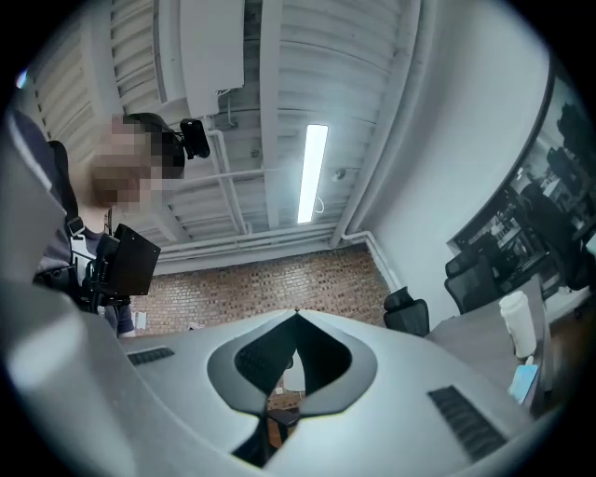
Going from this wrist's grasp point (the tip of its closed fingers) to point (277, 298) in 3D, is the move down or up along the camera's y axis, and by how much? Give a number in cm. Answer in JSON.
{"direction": "down", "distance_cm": 88.1}

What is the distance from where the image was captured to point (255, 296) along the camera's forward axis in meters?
2.011

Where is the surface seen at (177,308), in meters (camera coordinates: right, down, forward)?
(-1.907, 1.140, 1.691)

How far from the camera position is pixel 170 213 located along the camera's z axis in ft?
5.666

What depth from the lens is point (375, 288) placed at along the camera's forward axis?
222.0cm

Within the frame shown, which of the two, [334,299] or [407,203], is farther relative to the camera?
[334,299]

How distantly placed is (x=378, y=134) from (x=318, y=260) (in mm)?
2074

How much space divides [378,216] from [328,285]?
4.994 feet

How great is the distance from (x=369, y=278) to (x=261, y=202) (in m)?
2.290

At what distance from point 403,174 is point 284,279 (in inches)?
96.19

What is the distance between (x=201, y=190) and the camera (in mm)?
1683

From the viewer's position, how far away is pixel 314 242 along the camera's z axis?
8.912 feet

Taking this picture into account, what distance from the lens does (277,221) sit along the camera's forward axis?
7.015 ft

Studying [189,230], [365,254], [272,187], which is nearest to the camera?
[272,187]

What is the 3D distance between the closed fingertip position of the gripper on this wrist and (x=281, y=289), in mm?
2168

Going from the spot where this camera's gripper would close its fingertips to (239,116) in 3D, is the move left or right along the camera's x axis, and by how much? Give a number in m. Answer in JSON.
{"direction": "left", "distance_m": 0.593}

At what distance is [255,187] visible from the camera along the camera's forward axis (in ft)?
6.246

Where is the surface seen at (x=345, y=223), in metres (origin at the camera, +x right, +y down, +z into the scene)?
(0.784, -0.231, 2.159)

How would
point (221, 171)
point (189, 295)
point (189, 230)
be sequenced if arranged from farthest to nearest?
point (189, 230)
point (189, 295)
point (221, 171)

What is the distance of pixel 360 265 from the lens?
248.6cm

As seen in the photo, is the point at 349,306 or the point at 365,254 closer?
the point at 349,306

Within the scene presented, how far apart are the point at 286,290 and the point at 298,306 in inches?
12.62

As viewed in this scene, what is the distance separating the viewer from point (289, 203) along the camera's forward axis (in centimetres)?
227.8

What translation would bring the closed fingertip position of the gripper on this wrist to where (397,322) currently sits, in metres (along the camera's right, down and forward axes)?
(0.945, 0.745, 0.919)

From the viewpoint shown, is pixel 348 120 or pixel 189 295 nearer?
pixel 348 120

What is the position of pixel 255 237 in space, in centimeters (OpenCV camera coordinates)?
(-63.0, -0.7, 209.4)

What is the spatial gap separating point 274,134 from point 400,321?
2.128 m
